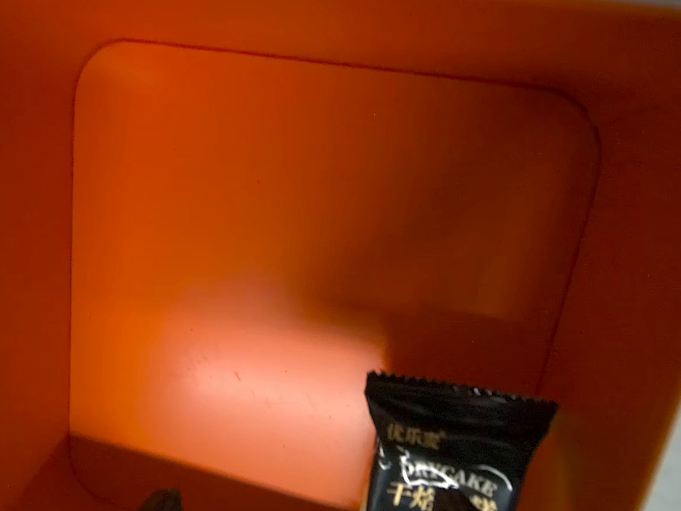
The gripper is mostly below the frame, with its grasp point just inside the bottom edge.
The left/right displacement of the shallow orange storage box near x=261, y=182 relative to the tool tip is 0.016 meters left.
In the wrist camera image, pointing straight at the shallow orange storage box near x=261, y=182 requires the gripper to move up.
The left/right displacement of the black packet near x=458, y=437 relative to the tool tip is 0.045 meters right.
